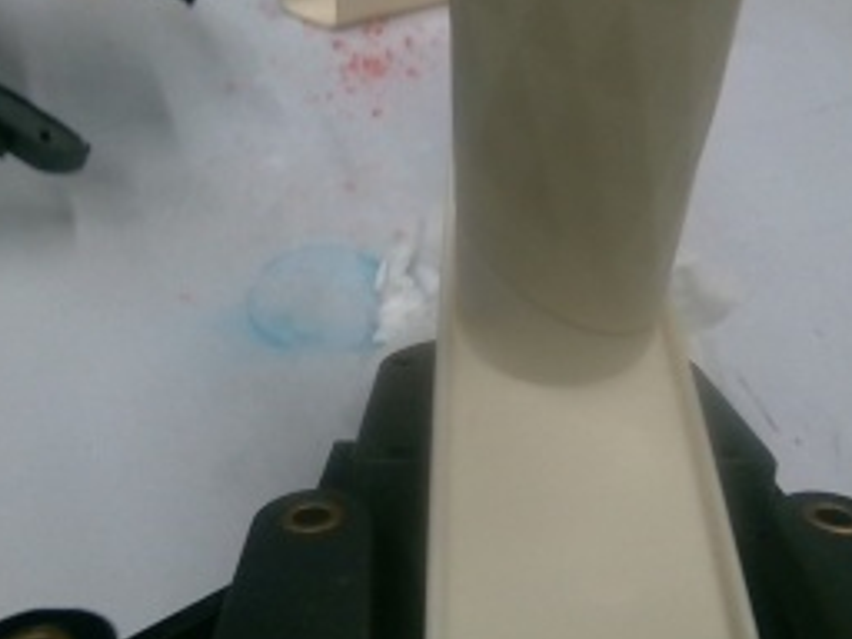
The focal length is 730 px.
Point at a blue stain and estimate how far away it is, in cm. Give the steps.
Position in the image: (311, 301)
Endpoints: (247, 297), (377, 297)
Size in pixels = 377 - 247 = 130 px
Actual size ≈ 3.9 cm
Depth = focal length × actual size / size in pixels = 730 × 3.9 / 130 = 21.9 cm
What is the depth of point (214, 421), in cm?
19.5
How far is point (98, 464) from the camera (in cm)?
18.4
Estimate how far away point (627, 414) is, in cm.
8.5
